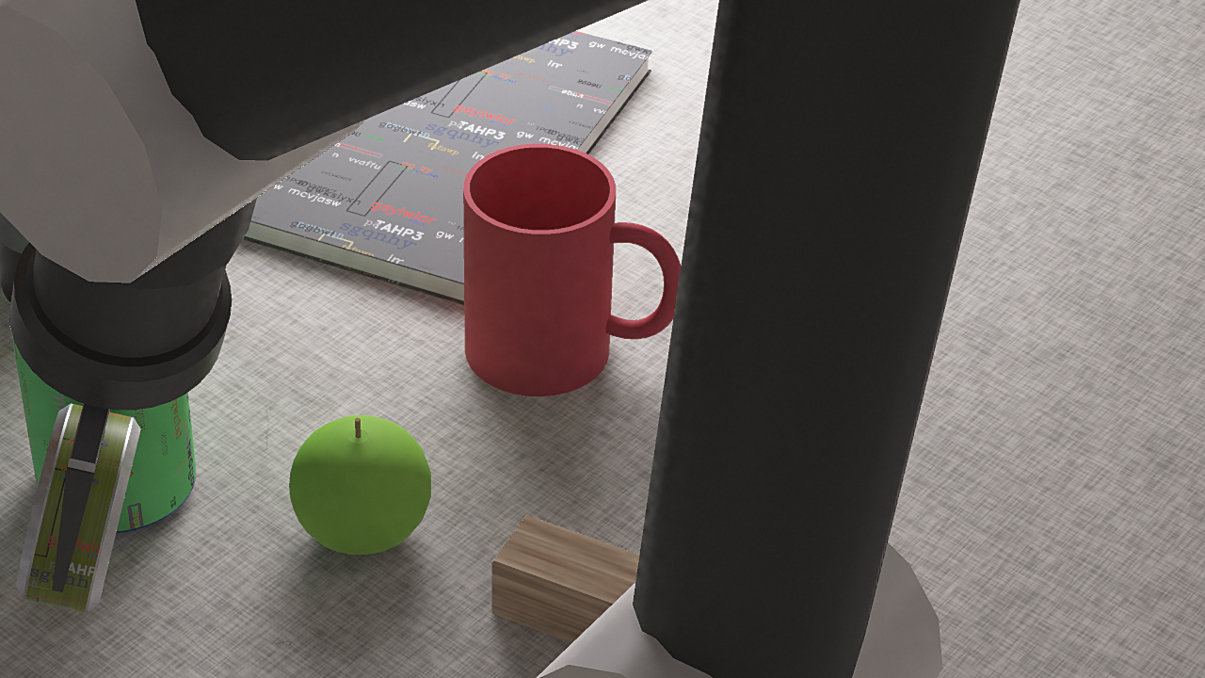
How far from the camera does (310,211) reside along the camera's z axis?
4.178 ft

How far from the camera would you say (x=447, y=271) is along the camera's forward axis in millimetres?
1237

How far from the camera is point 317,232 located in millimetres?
1260

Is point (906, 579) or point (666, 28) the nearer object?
point (906, 579)

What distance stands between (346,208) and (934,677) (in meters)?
0.564

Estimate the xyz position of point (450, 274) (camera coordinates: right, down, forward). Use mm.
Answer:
(-79, -33, 1235)

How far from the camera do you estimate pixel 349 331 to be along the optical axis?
4.003 feet

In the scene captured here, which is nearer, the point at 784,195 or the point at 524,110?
the point at 784,195

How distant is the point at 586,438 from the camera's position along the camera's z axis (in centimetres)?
116.3

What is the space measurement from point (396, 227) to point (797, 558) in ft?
1.983

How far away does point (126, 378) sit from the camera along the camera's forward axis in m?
0.863

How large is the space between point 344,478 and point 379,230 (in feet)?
0.776

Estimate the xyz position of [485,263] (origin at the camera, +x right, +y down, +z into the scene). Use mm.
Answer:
(-56, -36, 1145)

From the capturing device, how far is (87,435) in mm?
874

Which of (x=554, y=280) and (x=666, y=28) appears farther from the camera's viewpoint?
(x=666, y=28)

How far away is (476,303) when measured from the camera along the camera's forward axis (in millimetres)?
1167

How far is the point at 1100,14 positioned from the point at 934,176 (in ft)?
2.994

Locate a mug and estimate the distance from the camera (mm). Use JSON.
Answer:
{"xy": [550, 275], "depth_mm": 1137}
